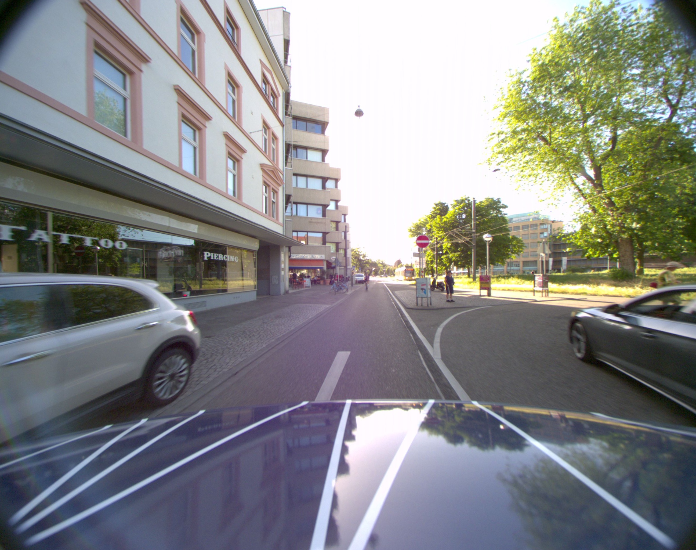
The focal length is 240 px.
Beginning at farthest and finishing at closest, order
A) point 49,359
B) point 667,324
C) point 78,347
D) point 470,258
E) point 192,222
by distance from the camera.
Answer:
point 470,258
point 192,222
point 667,324
point 78,347
point 49,359

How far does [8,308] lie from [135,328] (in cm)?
96

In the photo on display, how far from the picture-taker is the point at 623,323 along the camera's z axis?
127 inches

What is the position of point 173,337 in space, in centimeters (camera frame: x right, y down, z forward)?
(-222, 75, 308)

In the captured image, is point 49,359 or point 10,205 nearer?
point 49,359

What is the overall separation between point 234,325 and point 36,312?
6.32 meters

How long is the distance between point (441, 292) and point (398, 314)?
1133 centimetres

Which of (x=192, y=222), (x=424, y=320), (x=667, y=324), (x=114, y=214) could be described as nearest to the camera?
(x=667, y=324)

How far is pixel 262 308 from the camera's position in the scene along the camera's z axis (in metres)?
11.5

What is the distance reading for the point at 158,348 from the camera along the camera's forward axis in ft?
9.31

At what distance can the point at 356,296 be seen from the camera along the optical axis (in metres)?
18.0

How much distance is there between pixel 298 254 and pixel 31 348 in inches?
1249

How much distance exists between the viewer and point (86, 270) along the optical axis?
32.8 feet

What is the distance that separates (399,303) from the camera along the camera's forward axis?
13.1 meters

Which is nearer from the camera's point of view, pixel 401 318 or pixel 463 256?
pixel 401 318

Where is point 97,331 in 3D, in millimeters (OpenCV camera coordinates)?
(-2683, 569, 2599)

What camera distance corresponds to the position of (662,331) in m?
3.01

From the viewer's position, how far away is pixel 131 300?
2.82 meters

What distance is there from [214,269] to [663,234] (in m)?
31.9

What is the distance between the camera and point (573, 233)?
22.5m

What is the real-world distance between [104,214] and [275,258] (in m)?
11.3

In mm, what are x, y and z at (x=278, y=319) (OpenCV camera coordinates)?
(-2636, 1552, 9066)

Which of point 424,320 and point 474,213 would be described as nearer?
point 424,320
